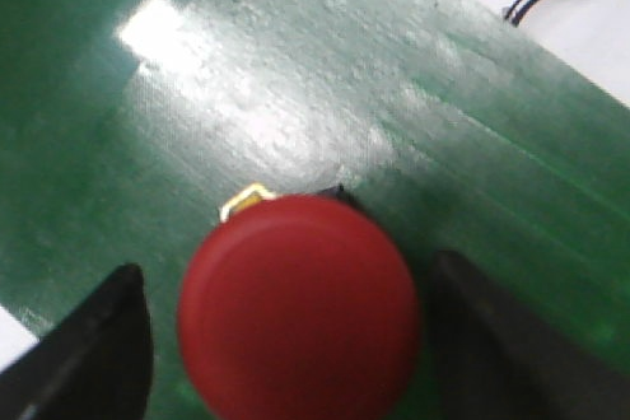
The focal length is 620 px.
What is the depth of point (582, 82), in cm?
16.5
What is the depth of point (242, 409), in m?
0.102
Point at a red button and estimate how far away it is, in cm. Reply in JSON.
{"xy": [301, 315], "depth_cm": 10.2}
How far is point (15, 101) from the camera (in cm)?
17.6
